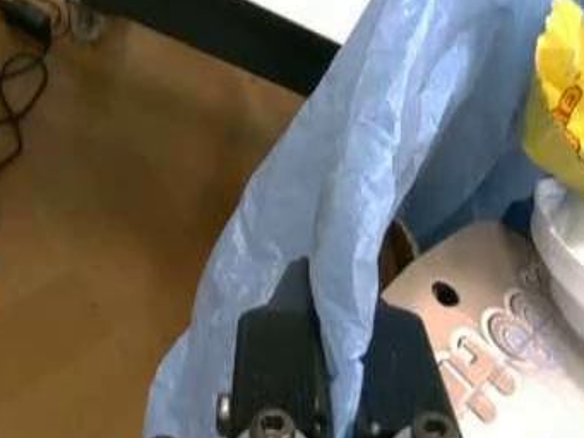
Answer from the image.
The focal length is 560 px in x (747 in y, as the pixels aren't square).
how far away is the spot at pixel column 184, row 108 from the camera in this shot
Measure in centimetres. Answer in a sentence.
In this image, the depth of the spot at pixel column 184, row 108 is roughly 140.8 cm.
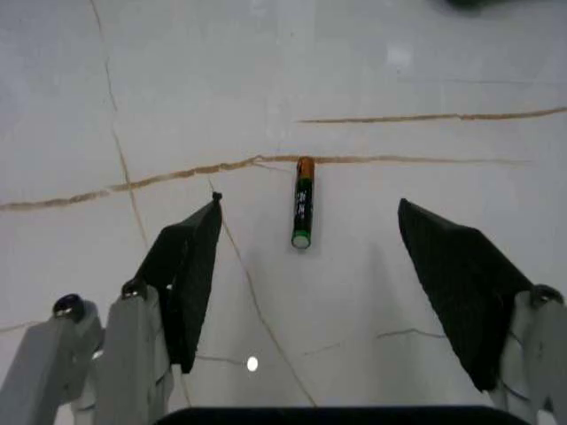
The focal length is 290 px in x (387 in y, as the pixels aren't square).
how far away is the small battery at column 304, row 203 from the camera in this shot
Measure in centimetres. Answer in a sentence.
In this image, the depth of the small battery at column 304, row 203 is roughly 14.0 cm.
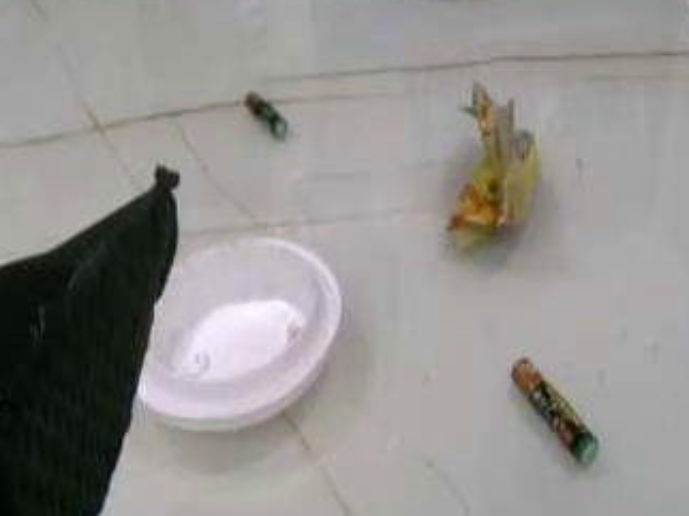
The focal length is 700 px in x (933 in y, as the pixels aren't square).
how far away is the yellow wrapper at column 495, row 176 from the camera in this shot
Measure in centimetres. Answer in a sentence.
In this image, the depth of the yellow wrapper at column 495, row 176 is roughly 34.9 cm.
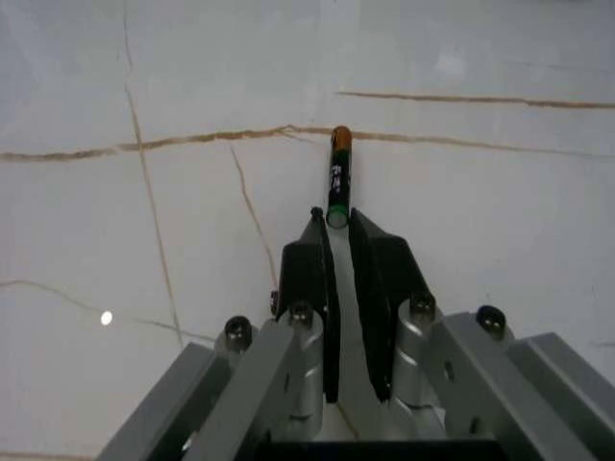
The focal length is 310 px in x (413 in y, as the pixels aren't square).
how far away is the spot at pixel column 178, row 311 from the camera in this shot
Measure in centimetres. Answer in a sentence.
In this image, the depth of the spot at pixel column 178, row 311 is roughly 10.9 cm.
